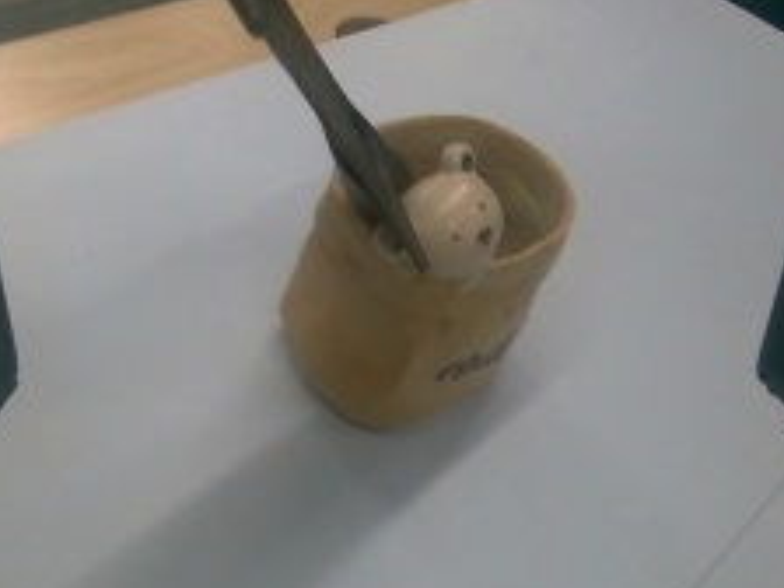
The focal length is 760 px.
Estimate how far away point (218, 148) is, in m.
0.342
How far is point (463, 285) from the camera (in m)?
0.203
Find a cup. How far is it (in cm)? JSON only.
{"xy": [418, 302], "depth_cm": 21.2}
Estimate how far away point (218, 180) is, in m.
0.328
